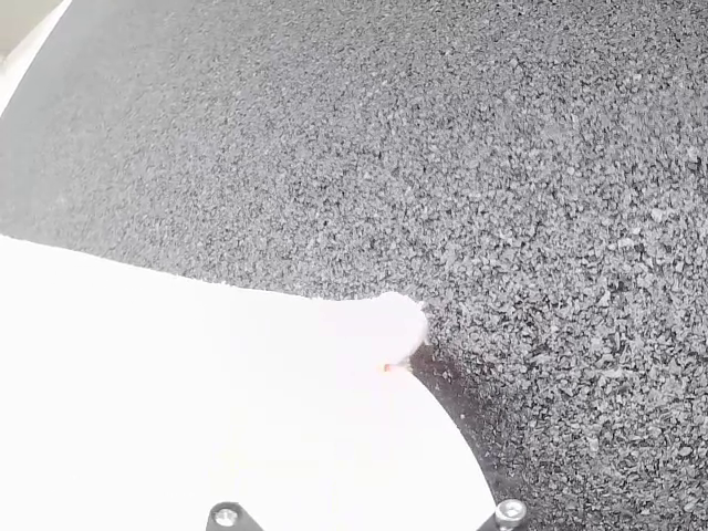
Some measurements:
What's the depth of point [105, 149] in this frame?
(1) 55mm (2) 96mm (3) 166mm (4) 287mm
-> 4
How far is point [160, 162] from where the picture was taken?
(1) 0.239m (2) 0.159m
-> 1
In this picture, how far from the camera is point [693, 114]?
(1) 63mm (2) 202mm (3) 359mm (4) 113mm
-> 4
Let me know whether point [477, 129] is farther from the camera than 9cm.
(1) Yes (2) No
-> 1
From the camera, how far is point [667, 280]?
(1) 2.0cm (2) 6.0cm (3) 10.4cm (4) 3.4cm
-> 3
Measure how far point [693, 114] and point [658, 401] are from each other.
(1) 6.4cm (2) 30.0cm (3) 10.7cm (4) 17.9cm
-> 1
